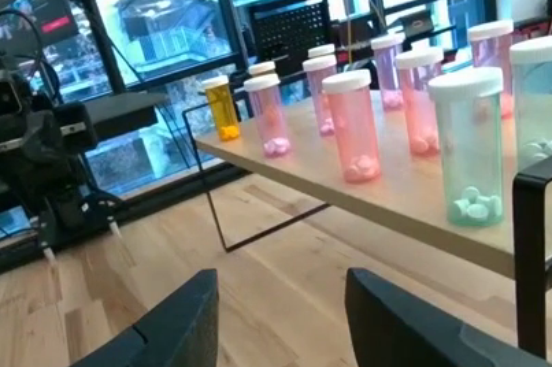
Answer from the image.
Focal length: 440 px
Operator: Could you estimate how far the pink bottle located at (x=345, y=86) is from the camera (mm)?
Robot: 237 mm
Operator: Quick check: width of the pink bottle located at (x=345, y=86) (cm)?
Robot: 2.2 cm
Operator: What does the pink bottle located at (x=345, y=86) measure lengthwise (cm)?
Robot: 6.4 cm
